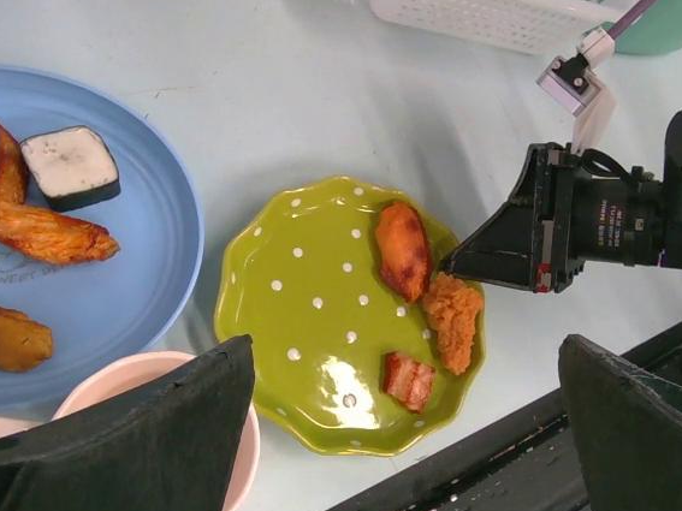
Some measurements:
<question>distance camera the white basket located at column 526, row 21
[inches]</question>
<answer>Maybe 18.0in.</answer>
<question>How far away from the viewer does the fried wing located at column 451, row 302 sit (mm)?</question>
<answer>Its depth is about 381mm.</answer>
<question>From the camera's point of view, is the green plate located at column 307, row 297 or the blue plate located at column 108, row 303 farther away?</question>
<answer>That's the green plate.</answer>
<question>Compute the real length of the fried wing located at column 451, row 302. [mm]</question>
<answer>58mm, roughly.</answer>
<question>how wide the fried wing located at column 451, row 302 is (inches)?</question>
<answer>Best guess: 1.4in.</answer>
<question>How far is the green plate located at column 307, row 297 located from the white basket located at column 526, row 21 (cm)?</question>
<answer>About 31.4cm apart.</answer>
